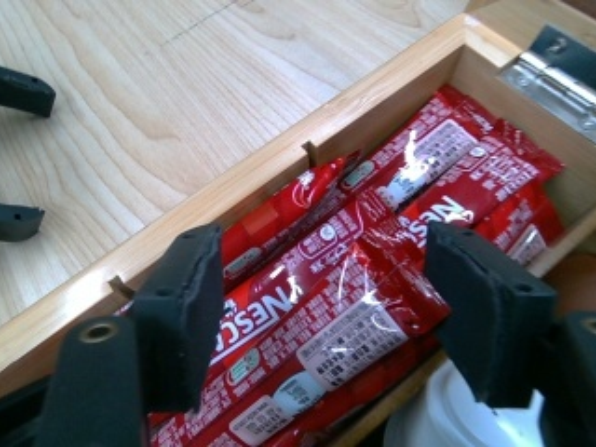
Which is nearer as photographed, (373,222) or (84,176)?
(373,222)

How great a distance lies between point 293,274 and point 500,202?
0.07 m

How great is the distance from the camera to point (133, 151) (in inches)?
8.71

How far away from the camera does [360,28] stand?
0.813 feet

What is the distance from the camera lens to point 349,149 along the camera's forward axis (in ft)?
0.46

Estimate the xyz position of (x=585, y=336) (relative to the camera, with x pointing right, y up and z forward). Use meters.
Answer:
(0.044, -0.017, 0.062)

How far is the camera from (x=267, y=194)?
0.408 feet

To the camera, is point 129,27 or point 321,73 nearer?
point 321,73

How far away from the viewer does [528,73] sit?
0.440 feet

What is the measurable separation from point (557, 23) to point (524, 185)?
5.2cm

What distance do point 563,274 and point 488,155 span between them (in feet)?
0.15

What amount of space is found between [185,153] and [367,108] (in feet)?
0.40

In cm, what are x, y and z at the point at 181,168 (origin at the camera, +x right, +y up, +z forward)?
(-6.2, 2.9, 21.4)

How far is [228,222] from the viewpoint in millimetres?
121

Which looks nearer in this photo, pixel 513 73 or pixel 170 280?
pixel 170 280

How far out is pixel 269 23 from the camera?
25.6cm

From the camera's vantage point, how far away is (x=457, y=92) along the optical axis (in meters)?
0.15

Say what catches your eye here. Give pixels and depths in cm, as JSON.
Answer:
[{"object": "metal hinge", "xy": [578, 84], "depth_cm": 12.9}]
